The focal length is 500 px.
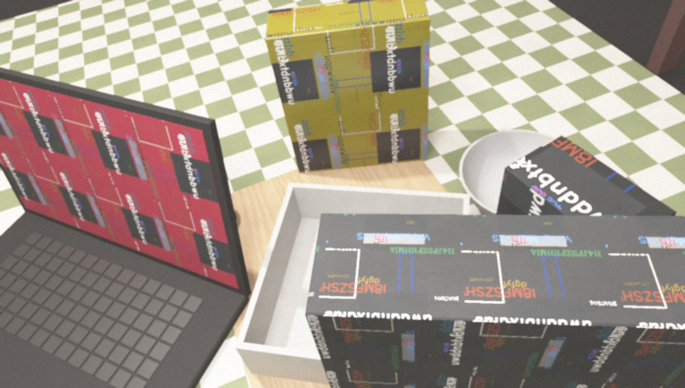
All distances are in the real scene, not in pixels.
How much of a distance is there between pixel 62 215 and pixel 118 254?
92mm

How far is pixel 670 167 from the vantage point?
603 millimetres

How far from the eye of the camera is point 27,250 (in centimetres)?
61.3

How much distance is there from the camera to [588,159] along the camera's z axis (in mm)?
398

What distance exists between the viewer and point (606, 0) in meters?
2.325

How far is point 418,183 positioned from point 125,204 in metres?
0.339

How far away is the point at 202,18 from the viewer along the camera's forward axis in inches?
37.86

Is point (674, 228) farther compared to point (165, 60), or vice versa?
point (165, 60)

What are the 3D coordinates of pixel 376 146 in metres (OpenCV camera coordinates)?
(0.043, -0.059, 0.633)

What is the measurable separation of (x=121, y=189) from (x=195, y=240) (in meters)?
0.093

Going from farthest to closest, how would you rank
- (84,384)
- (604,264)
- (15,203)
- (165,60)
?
(165,60), (15,203), (84,384), (604,264)

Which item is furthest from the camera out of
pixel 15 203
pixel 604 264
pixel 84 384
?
pixel 15 203

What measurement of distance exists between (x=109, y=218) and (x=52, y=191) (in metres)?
0.085

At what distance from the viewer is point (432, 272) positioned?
0.226 m

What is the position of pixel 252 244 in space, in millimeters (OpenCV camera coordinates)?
(-107, 60, 597)

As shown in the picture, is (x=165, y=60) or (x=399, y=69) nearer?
(x=399, y=69)

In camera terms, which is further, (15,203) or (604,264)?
(15,203)

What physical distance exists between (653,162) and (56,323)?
27.98 inches

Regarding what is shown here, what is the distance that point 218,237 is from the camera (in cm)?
49.4

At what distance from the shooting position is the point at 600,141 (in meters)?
0.643

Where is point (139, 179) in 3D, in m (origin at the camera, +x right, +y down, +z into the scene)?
(-0.200, -0.015, 0.496)

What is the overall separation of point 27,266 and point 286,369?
354mm

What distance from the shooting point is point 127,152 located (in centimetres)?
47.8
